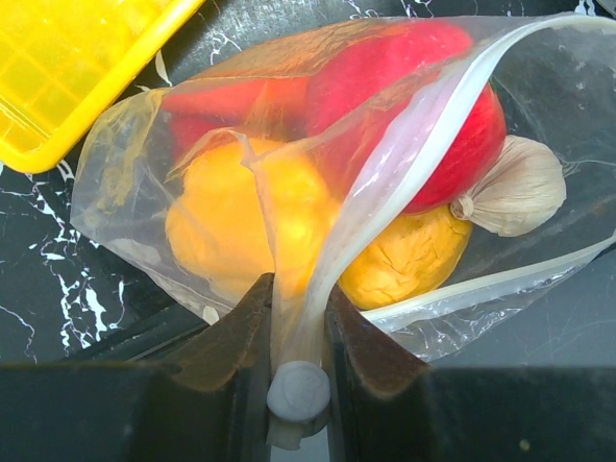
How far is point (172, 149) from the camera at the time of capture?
0.764 ft

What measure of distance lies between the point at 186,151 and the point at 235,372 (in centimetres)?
17.4

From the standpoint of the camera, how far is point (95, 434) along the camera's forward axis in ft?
0.100

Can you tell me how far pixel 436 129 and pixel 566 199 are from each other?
0.152 m

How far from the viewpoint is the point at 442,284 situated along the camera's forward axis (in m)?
0.220

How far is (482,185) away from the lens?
202mm

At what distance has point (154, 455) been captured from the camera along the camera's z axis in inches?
1.43

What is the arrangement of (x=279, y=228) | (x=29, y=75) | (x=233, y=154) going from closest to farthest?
1. (x=279, y=228)
2. (x=233, y=154)
3. (x=29, y=75)

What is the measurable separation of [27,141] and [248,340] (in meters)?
0.275

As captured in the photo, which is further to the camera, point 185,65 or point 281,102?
point 185,65

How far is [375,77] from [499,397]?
13.8 centimetres

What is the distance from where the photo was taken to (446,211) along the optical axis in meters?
0.214

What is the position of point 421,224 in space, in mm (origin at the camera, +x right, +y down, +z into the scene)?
(53, -3, 212)

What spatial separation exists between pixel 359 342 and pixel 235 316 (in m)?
0.031

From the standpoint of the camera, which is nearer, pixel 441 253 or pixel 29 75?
pixel 441 253

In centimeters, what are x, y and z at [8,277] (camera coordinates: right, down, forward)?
(-22.8, 3.6, 33.9)

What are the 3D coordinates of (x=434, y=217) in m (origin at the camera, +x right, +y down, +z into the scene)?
(0.059, -0.006, 0.212)

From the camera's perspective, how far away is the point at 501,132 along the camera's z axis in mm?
178

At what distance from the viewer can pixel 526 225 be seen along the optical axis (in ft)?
0.669

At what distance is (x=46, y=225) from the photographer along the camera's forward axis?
0.336 metres

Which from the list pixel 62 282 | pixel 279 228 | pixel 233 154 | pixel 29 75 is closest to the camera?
pixel 279 228

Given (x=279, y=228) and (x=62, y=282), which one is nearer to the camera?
(x=279, y=228)

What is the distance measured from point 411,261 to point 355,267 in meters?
0.026
